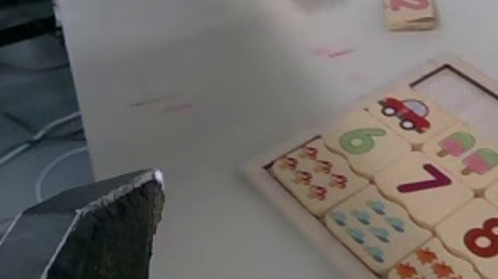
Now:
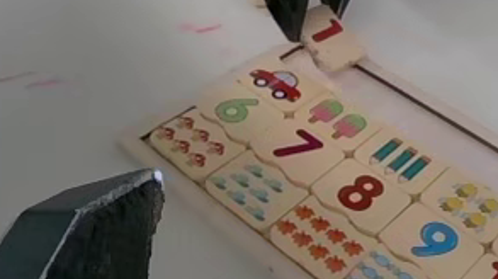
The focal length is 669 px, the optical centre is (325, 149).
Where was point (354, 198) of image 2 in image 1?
[481, 243]
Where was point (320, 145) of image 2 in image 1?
[448, 182]
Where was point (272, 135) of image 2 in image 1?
[398, 169]
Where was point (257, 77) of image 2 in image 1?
[386, 105]
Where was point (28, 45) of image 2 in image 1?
[167, 70]
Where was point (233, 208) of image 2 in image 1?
[352, 247]
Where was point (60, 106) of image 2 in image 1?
[192, 132]
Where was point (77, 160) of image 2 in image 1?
[203, 188]
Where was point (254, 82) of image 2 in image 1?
[382, 111]
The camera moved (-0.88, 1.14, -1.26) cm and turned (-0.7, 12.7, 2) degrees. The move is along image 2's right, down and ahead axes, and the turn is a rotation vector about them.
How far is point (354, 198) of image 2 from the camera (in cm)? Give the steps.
Same point in image 1: (481, 243)
Lens distortion: small
With the camera's turn undone = (481, 243) rotated by (0.7, -12.7, -2) degrees = (333, 229)
Parallax in y = 229 - 198 = 31 px
Pixels from centre = 229 - 149 = 80 px
Depth = (focal length * move down - pixels from centre * move ahead) / parallax = (669 * 1.14 - 80 * (-1.26)) / 31 = (762.66 - (-100.8)) / 31 = 863.46 / 31 = 27.9 cm
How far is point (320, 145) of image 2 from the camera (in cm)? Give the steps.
Same point in image 1: (448, 182)
Lens distortion: small
With the camera's turn undone = (448, 182) rotated by (0.7, -12.7, -2) degrees = (299, 172)
Parallax in y = 172 - 145 = 27 px
Pixels from centre = 172 - 149 = 23 px
Depth = (focal length * move down - pixels from centre * move ahead) / parallax = (669 * 1.14 - 23 * (-1.26)) / 27 = (762.66 - (-28.98)) / 27 = 791.64 / 27 = 29.3 cm
